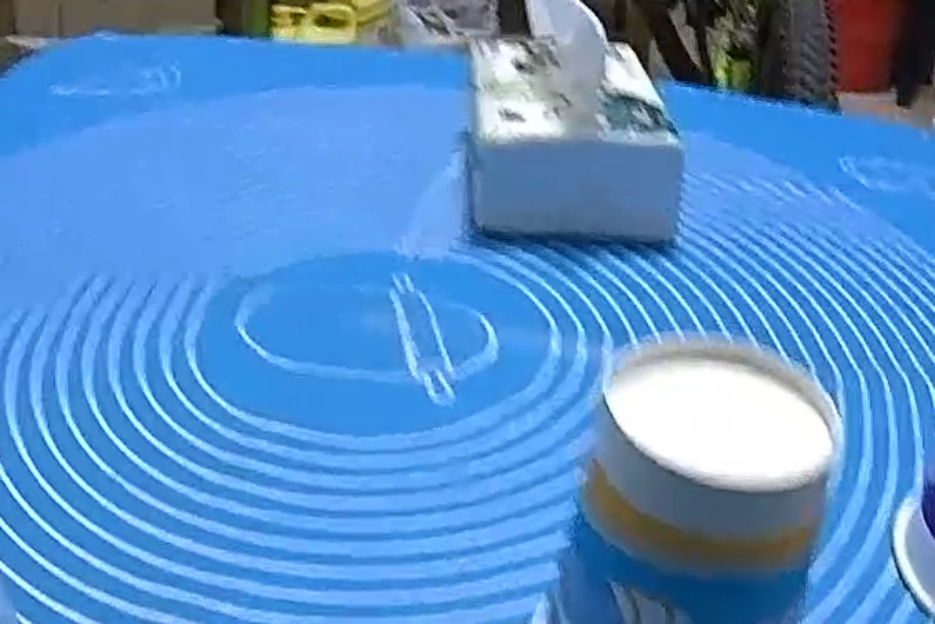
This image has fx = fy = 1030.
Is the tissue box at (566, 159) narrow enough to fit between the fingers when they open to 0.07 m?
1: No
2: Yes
1
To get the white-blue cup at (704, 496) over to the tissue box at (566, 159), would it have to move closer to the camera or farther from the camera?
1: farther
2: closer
1
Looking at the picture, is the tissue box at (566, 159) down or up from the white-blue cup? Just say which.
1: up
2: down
1
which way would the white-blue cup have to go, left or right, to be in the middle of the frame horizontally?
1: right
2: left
2
